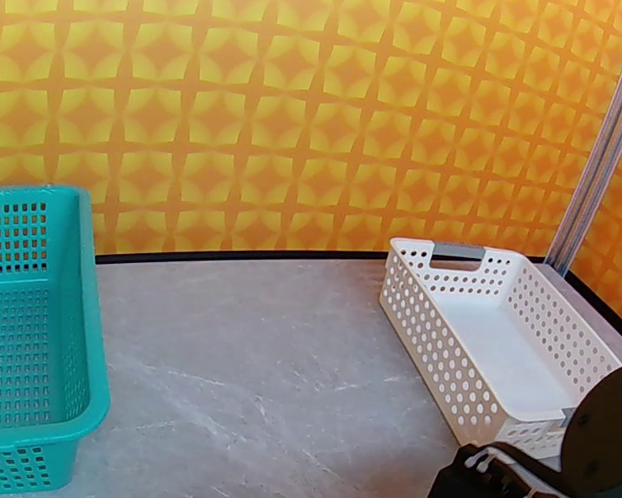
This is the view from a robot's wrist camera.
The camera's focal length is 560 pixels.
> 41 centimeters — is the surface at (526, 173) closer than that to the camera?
no
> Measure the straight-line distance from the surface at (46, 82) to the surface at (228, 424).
roughly 40.5 centimeters
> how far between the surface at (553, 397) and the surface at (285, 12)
It comes to 53.5 centimeters.
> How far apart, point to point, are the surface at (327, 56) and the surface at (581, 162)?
They're about 51.1 centimeters apart.
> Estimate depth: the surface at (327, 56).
The depth is 63.2 centimeters.
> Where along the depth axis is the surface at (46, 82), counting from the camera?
It's roughly 52.4 centimeters from the lens.
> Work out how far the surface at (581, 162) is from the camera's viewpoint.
The depth is 87.1 centimeters.
